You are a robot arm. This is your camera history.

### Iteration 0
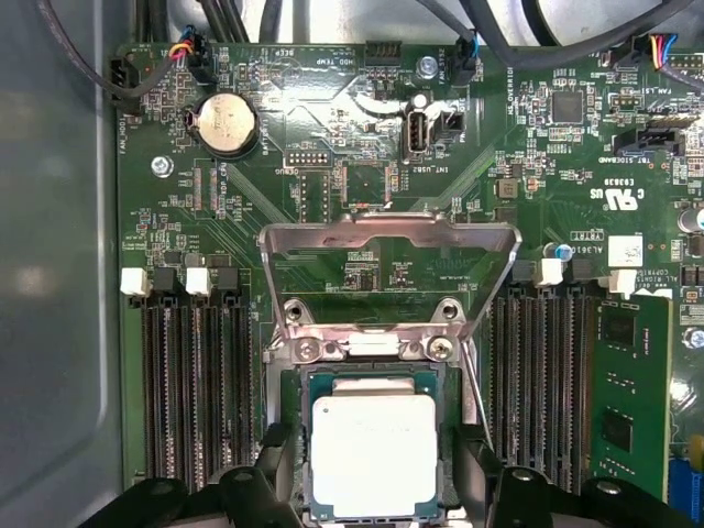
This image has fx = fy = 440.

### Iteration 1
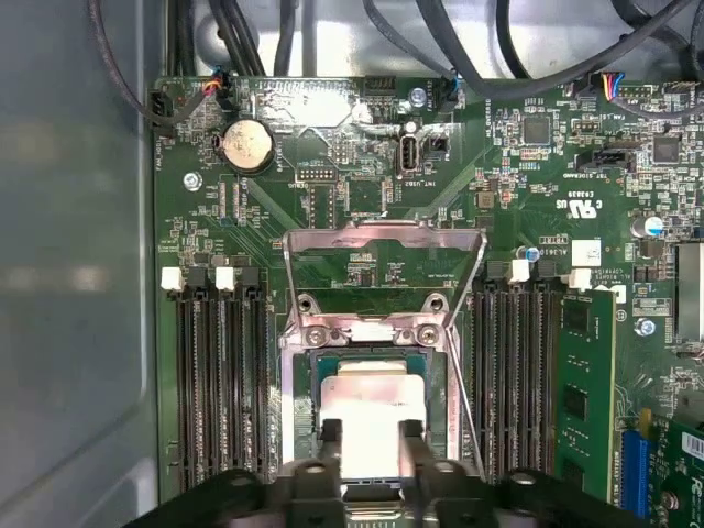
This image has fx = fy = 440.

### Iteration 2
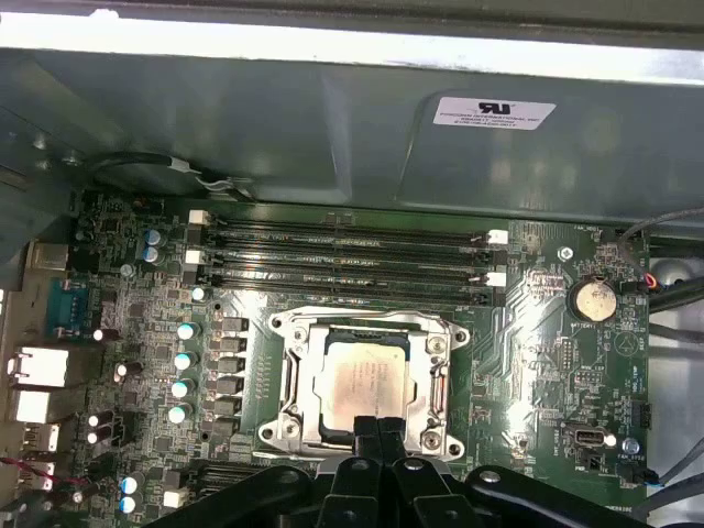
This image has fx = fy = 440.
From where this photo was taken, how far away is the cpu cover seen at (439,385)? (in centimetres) about 21.5 cm
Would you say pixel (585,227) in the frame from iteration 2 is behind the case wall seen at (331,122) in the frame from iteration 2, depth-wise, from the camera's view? yes
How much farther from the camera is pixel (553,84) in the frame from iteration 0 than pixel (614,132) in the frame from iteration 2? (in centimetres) 3.2 cm
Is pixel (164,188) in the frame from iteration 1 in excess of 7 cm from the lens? yes
